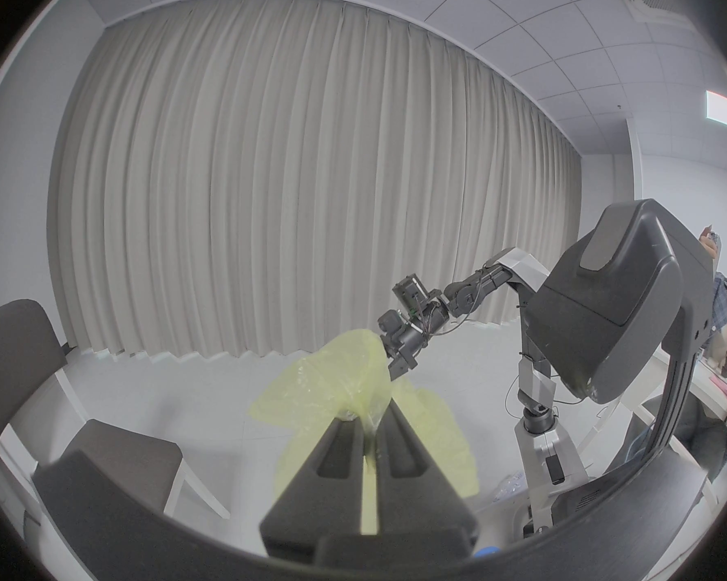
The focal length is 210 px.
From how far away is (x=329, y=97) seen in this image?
3.311 feet

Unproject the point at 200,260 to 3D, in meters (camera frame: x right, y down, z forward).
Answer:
(-1.016, -0.184, 1.097)

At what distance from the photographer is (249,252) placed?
3.867 ft

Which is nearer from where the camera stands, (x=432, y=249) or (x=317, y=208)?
(x=317, y=208)

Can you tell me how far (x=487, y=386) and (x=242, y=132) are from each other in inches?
87.67

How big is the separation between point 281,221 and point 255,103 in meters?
0.790

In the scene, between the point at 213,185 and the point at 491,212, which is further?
the point at 491,212

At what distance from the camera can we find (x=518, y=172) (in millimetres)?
1523

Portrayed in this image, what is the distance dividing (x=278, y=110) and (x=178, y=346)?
169.8 cm

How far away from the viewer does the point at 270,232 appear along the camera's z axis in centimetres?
120.2

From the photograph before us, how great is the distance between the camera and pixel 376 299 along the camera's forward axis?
1532mm

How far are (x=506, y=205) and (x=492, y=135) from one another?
638 millimetres

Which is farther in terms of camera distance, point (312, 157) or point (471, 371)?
point (471, 371)

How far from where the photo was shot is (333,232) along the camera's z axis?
1304 mm

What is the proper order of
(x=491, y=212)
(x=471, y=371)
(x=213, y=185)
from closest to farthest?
(x=213, y=185), (x=471, y=371), (x=491, y=212)

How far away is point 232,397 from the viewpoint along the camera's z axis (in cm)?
98.2

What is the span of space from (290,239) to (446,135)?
1.342m

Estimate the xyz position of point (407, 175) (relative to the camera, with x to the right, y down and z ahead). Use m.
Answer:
(0.298, -0.774, 1.286)

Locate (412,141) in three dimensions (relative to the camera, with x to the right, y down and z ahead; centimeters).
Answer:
(34.2, -102.1, 123.4)

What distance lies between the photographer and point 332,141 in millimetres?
1124

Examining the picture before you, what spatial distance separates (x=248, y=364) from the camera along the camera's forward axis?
127.6 centimetres

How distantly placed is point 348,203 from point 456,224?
862 mm

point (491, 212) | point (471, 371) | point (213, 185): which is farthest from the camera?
point (491, 212)
